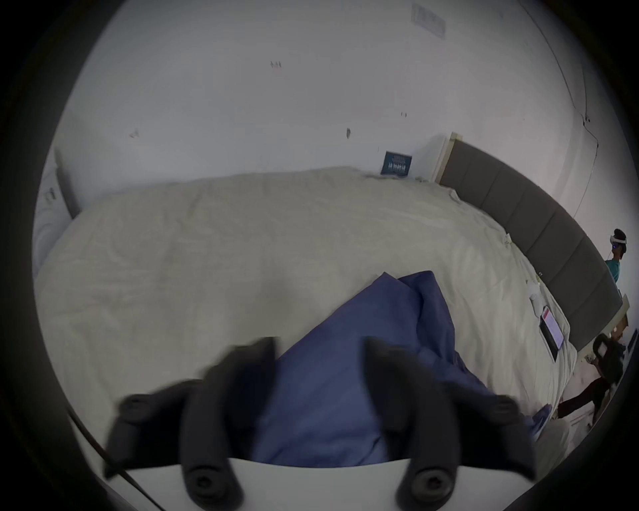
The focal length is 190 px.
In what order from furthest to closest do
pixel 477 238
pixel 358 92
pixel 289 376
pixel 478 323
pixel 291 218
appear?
pixel 358 92, pixel 477 238, pixel 291 218, pixel 478 323, pixel 289 376

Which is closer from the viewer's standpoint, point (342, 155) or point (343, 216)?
point (343, 216)

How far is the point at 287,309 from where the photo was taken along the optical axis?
275mm

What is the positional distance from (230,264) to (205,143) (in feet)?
2.054

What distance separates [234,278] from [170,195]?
19.73 inches

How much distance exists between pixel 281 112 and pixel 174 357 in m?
0.826

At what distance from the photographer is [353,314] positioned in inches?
10.93

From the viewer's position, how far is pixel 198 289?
27.3cm

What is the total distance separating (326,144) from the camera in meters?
0.744

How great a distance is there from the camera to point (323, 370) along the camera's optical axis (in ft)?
0.684

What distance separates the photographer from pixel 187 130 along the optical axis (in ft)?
1.719

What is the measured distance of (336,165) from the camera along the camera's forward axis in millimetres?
823

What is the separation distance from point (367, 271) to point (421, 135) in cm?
91.9

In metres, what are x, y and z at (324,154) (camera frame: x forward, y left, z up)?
(0.774, -0.022, 0.460)

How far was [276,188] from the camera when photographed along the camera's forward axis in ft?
1.899

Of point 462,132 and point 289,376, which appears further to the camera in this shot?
point 462,132

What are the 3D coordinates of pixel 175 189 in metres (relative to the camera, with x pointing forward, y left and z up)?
(0.543, 0.542, 0.249)

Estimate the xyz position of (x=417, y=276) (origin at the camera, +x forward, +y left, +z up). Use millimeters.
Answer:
(310, -176, -36)

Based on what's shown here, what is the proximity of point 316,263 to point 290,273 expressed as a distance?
54 millimetres

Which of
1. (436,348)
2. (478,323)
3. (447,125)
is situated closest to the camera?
(436,348)

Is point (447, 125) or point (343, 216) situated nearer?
point (343, 216)

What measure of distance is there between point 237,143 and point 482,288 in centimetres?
96.1

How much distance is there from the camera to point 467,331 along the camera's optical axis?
270 mm
